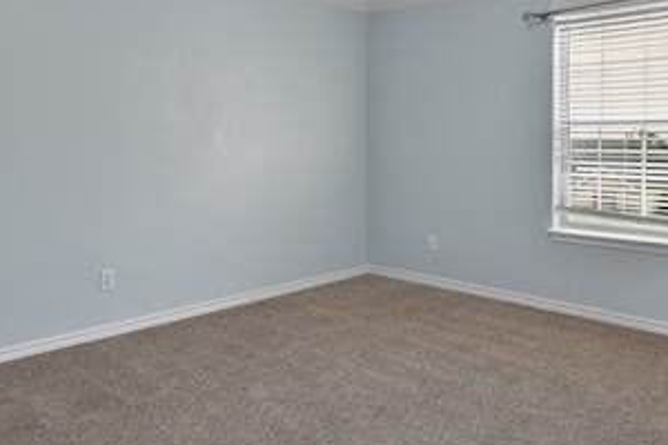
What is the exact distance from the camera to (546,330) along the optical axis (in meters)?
3.68

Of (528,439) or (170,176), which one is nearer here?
(528,439)

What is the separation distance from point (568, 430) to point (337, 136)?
3.25 m

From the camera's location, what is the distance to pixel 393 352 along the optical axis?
3.45 m

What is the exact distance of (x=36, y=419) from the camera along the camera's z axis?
291 cm

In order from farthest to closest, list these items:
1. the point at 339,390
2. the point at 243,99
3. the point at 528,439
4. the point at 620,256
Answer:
1. the point at 243,99
2. the point at 620,256
3. the point at 339,390
4. the point at 528,439

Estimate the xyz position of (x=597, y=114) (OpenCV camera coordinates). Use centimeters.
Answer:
(181, -74, 369)

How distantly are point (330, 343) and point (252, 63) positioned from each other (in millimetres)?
2179

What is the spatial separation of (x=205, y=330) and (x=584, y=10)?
3261 mm

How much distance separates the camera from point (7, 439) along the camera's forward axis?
8.98ft

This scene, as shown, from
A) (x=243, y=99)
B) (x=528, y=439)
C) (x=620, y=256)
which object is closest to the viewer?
(x=528, y=439)

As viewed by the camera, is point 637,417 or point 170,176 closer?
point 637,417

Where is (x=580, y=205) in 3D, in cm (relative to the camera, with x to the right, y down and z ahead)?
(174, -12, 390)

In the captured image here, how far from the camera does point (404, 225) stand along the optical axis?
5.08 metres

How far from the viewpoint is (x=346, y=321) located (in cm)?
406

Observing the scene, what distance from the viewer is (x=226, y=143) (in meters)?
4.41

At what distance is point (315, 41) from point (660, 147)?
2.82 m

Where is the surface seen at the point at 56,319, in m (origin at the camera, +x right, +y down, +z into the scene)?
(-1.57, 0.53, 3.82)

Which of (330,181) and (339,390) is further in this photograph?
(330,181)

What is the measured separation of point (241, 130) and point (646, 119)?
2868 mm

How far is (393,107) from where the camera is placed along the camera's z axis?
16.5 ft

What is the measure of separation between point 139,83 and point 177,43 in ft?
1.28

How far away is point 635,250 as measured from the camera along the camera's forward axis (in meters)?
3.52
